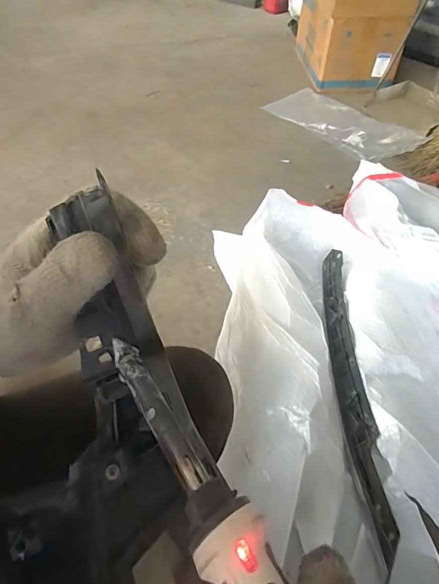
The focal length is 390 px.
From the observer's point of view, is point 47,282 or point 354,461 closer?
point 47,282

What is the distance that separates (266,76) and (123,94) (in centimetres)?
63.8

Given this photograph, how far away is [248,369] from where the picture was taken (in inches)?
30.31

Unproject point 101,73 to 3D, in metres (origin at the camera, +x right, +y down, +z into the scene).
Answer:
(-0.517, -0.962, 1.595)

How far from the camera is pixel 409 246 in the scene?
2.895ft

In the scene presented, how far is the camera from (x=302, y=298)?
2.767ft

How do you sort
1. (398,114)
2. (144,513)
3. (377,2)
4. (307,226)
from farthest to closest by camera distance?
(398,114) → (377,2) → (307,226) → (144,513)

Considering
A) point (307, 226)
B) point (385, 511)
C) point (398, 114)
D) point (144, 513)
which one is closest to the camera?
point (144, 513)

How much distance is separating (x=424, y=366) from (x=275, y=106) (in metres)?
1.16

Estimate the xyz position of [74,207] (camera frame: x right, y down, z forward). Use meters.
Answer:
(-0.068, -0.040, 0.180)

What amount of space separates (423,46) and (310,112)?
2.697 feet

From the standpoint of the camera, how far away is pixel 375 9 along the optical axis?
125.6 cm

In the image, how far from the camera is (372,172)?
0.88 metres

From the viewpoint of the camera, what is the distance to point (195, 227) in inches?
42.58

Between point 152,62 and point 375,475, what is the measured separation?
70.74 inches

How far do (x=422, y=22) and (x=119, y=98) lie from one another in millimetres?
1472

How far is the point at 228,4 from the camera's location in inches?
87.73

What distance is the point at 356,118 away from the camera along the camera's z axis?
53.61 inches

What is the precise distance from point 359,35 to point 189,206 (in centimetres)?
101.9

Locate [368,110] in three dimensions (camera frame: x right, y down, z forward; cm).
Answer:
(59.9, -73.3, 145.3)

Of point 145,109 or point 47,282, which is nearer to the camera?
point 47,282

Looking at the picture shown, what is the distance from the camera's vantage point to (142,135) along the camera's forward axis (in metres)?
1.34

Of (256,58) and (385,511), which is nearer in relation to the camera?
(385,511)
